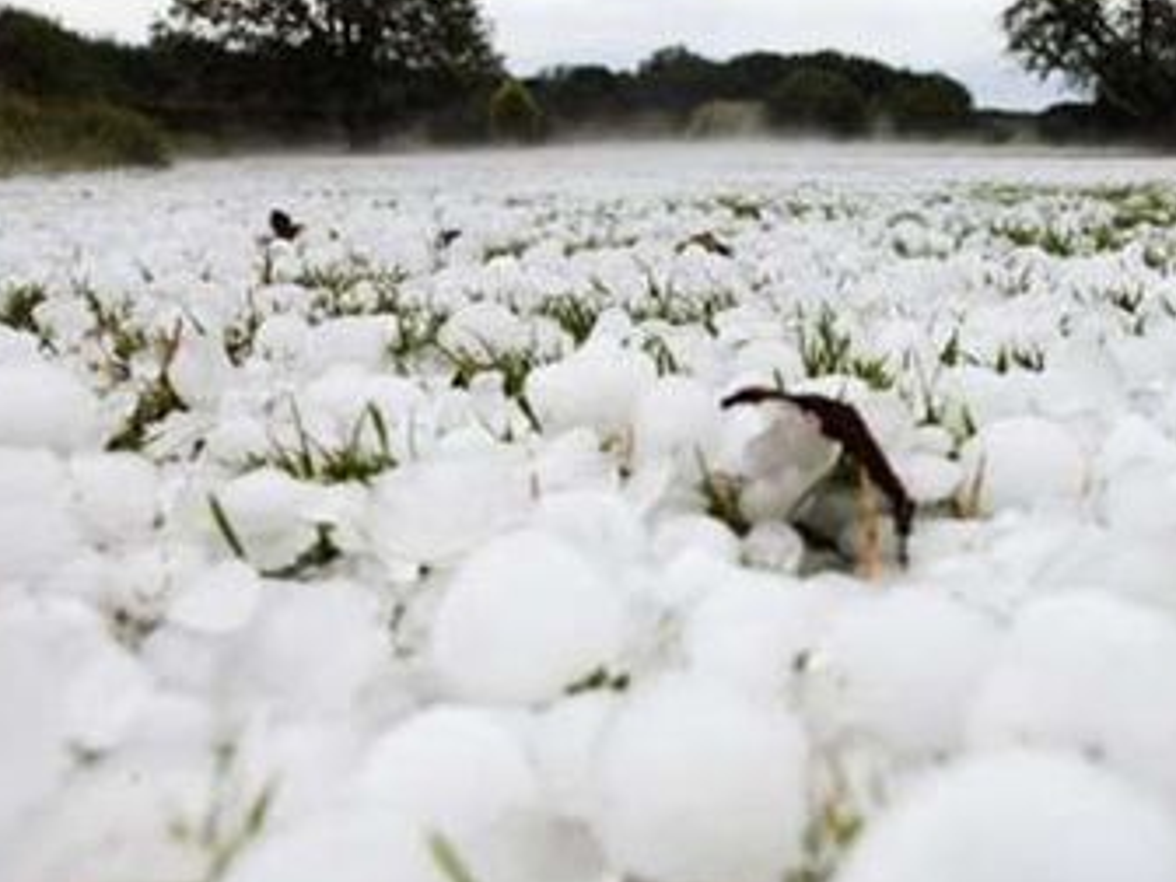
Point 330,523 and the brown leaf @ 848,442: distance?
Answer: 3.3 inches
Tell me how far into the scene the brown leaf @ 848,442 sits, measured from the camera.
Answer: 10.1 inches
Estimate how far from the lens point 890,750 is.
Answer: 9.6 inches
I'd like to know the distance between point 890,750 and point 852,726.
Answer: 0.3 inches
